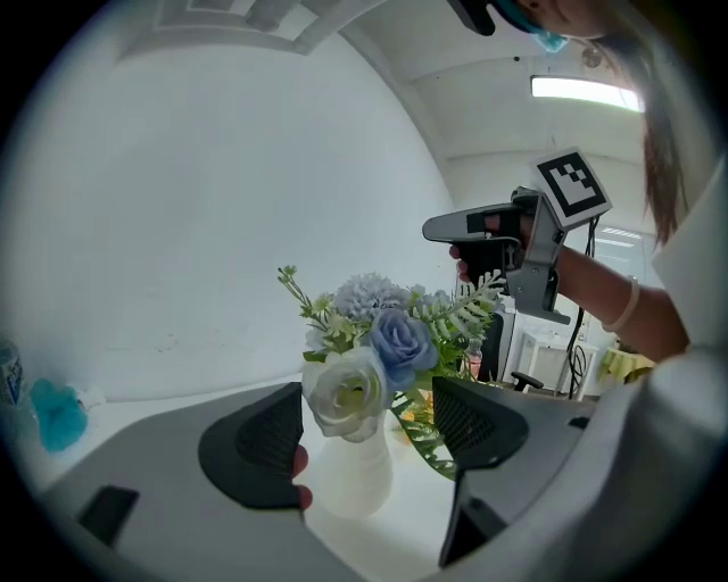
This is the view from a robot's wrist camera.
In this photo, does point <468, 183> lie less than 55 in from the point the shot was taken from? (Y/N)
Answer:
N
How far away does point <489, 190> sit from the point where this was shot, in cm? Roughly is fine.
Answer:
208 cm
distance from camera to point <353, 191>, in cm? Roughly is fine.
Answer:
65 cm
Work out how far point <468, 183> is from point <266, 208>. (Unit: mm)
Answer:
3017 mm
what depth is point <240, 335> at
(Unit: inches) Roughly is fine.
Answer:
15 in
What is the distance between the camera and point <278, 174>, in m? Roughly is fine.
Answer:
0.41 m
